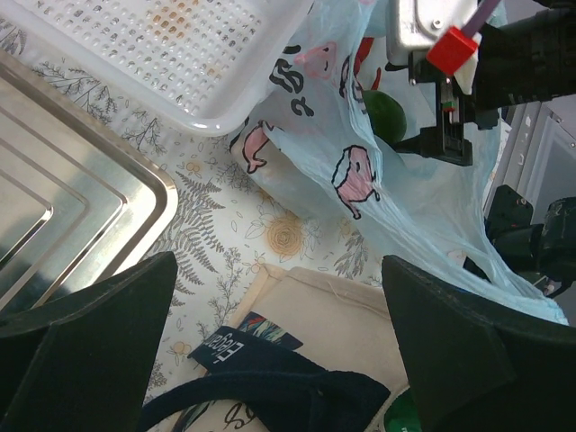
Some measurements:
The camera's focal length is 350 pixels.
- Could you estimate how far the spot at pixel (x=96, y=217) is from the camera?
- 323mm
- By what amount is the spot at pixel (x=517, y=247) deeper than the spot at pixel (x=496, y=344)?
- 375mm
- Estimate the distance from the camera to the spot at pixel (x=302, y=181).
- 323mm
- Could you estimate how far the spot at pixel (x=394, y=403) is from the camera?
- 165mm
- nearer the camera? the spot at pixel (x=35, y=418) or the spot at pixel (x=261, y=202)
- the spot at pixel (x=35, y=418)
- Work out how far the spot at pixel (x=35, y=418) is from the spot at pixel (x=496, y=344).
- 94mm
